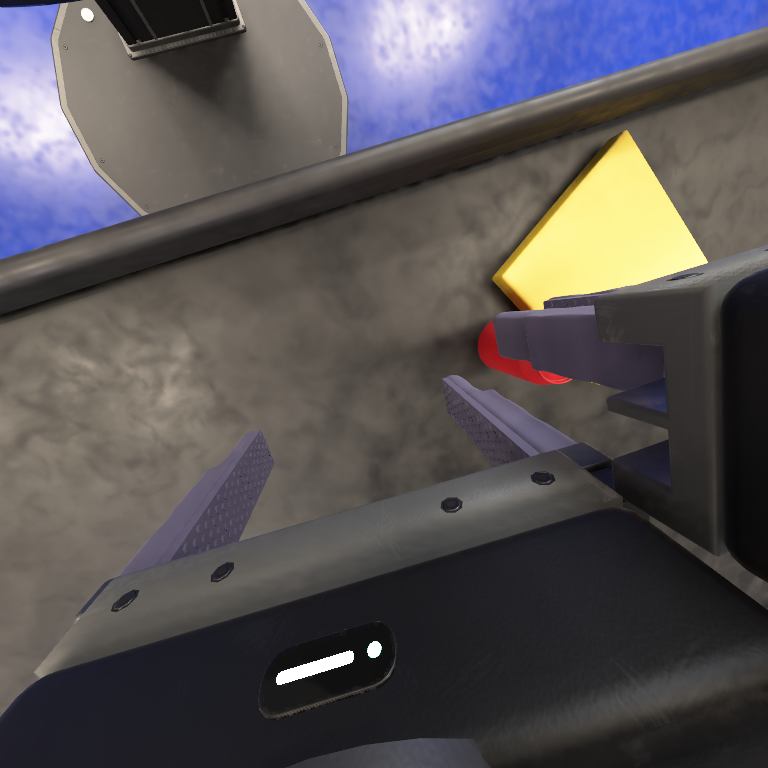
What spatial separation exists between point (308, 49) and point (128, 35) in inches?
13.49

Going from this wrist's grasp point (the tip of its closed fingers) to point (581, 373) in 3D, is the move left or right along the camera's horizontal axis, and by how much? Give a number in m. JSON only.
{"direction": "right", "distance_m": 0.088}

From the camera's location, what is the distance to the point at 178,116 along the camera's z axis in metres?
0.654

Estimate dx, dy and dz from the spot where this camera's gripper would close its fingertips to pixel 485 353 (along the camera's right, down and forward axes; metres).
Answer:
(0.119, -0.054, 0.124)

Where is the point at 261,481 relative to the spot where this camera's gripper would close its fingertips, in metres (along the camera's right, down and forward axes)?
(-0.049, 0.029, -0.023)

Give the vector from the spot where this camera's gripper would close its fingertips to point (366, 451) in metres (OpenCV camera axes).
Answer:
(-0.003, 0.053, 0.156)

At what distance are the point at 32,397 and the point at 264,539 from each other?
347 millimetres

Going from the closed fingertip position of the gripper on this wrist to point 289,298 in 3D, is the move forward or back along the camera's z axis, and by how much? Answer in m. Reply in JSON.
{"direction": "forward", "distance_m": 0.104}

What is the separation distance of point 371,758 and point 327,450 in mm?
309

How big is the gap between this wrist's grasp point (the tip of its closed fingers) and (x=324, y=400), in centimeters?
14.1

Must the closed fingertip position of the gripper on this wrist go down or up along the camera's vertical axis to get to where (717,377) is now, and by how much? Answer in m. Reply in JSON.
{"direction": "up", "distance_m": 0.024}

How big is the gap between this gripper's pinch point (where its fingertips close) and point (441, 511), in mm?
123

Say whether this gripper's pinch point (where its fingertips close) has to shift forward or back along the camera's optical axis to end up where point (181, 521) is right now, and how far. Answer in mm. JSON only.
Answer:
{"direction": "back", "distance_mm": 79}

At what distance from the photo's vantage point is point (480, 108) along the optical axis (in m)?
0.984

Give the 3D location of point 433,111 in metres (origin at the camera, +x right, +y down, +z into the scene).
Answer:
(0.157, -0.865, 0.961)

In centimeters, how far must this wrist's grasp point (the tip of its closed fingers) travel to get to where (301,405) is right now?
14.7

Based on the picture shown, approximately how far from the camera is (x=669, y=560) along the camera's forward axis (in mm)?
43

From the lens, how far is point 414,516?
0.213 feet

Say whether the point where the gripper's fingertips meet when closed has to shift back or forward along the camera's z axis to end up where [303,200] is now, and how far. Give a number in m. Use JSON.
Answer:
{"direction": "forward", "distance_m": 0.043}

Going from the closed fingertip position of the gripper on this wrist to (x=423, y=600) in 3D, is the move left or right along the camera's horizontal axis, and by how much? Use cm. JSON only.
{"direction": "right", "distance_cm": 2.2}
